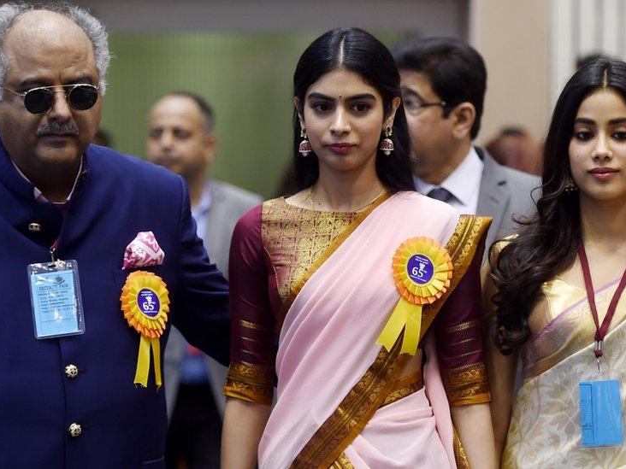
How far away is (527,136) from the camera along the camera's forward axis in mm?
6902

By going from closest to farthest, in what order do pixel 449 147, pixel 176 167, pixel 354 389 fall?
1. pixel 354 389
2. pixel 449 147
3. pixel 176 167

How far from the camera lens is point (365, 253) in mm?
3448

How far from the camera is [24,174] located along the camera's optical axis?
11.5 ft

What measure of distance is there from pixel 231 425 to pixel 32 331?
1.95 ft

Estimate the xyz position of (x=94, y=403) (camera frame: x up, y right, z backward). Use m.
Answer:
(-0.44, -0.57, -3.41)

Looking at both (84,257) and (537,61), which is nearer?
(84,257)

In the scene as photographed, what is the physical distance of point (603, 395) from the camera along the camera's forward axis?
11.1 ft

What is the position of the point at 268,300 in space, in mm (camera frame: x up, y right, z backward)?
(-179, -122, -3551)

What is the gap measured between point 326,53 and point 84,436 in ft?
3.90

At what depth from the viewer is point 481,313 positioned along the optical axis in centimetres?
357

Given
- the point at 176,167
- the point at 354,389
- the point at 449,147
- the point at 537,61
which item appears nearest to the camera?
the point at 354,389

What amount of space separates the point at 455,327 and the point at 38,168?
118cm

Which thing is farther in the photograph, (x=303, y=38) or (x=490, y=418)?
(x=303, y=38)

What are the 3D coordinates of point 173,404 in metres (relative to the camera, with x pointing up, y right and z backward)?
(-0.72, -0.59, -5.51)

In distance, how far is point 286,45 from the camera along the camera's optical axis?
7878 millimetres

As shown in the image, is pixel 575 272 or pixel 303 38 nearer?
pixel 575 272

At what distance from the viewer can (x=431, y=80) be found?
4.82 meters

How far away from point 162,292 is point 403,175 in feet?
2.42

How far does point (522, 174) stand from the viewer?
479 centimetres

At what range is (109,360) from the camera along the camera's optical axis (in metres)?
3.46

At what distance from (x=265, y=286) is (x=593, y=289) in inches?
34.7

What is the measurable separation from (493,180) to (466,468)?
1.59m
